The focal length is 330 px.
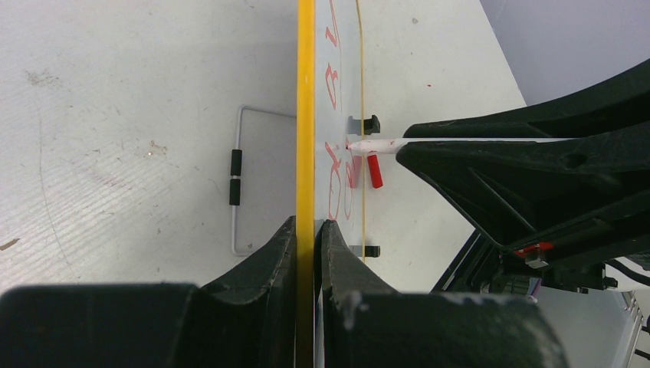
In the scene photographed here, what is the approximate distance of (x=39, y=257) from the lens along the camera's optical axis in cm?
25.1

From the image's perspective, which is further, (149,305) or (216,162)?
(216,162)

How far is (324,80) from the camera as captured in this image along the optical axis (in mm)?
145

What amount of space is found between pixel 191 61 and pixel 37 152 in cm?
14.8

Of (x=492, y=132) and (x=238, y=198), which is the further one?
(x=238, y=198)

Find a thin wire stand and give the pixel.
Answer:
(236, 184)

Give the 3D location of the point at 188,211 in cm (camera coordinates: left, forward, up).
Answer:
(12.5, 30.8, -2.1)

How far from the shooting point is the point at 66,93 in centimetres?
26.6

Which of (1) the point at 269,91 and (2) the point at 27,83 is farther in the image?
(1) the point at 269,91

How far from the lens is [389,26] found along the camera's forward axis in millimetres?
457

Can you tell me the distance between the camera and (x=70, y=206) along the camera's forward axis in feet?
0.862

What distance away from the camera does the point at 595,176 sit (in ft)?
0.454

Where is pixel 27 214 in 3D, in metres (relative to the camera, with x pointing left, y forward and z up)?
(0.225, 0.250, -0.020)

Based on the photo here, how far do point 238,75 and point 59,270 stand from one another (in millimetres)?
232

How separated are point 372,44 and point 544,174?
0.344m

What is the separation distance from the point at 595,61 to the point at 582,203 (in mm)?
577

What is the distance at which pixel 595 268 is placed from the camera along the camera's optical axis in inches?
15.99

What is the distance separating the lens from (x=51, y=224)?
0.840 feet
